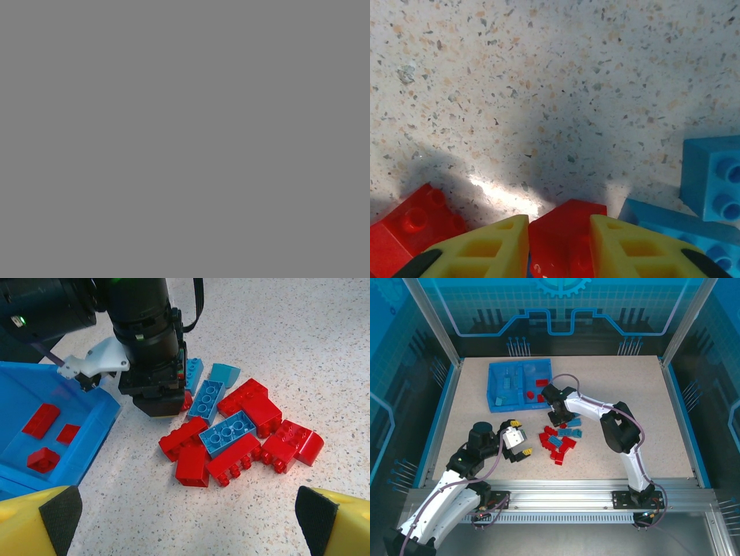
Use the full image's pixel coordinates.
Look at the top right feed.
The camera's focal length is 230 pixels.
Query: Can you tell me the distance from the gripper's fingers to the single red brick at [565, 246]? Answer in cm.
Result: 0.9cm.
